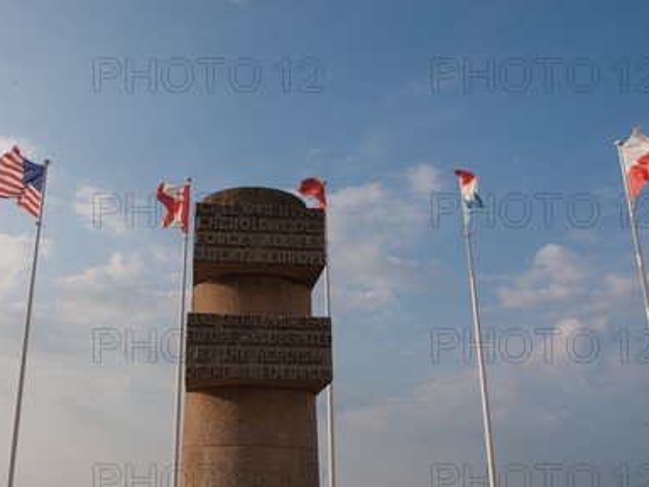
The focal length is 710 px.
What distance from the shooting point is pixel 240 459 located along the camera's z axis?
1149cm

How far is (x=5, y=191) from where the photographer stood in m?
19.4

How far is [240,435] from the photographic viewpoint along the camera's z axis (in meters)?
11.6

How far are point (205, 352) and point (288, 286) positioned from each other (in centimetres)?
214

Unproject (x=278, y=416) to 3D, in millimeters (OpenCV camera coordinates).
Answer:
(-785, 2886, 11795)

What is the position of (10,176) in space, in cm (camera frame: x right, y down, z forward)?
(-893, -190, 1963)

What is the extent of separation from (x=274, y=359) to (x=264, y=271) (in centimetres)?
174

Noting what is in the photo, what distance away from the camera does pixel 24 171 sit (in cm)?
2022

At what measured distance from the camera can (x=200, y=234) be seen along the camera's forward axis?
12.4m

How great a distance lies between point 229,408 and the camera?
11.8m

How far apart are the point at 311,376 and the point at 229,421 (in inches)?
62.4

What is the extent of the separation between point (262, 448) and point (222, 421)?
0.81 meters

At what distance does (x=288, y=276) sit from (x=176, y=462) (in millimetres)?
10372

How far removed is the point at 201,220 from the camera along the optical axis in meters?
12.5

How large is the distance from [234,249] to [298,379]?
2541 millimetres

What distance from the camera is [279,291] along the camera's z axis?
1270cm

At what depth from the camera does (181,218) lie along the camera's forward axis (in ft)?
69.3

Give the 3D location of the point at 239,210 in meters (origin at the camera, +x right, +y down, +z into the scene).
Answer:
(-1.54, -0.58, 12.65)
